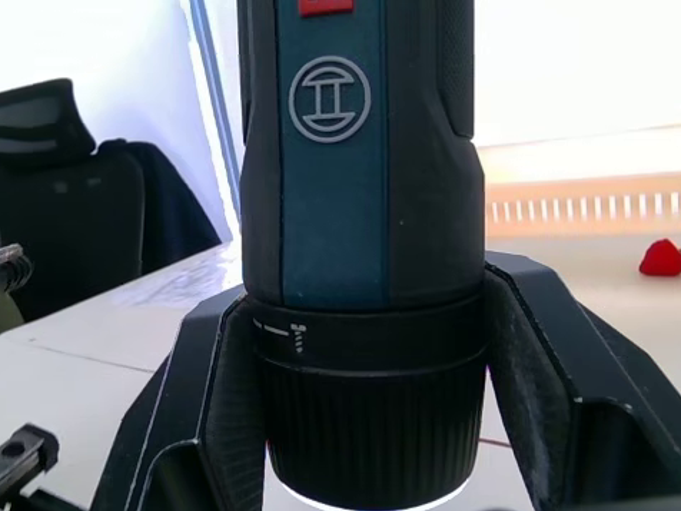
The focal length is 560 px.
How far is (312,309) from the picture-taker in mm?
79

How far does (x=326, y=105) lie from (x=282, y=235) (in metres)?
0.019

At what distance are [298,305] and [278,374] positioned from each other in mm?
12

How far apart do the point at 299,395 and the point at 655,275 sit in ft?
1.453

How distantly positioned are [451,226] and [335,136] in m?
0.020

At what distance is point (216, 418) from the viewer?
6.6cm

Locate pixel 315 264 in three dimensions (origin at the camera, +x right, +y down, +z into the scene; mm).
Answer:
(-4, 1, 78)

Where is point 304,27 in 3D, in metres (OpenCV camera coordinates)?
(-0.005, -0.030, 0.074)

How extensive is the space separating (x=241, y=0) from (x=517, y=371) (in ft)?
0.211

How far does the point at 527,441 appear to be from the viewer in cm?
7.5

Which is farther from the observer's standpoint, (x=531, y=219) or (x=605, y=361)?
(x=531, y=219)

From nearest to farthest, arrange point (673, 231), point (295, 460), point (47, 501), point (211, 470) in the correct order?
point (211, 470) < point (295, 460) < point (47, 501) < point (673, 231)

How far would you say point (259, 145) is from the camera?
0.079 meters

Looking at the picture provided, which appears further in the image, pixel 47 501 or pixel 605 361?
pixel 47 501

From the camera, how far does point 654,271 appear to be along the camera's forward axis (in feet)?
1.464

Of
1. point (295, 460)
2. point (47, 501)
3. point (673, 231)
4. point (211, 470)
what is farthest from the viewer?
point (673, 231)

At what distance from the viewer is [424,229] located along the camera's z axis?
77mm

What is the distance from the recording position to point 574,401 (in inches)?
2.44

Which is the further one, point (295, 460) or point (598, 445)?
point (295, 460)

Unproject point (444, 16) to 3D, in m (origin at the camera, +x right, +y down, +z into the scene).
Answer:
(0.014, -0.032, 0.075)

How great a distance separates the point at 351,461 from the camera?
0.277ft

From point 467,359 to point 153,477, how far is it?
0.153 feet

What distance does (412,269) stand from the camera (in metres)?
0.077
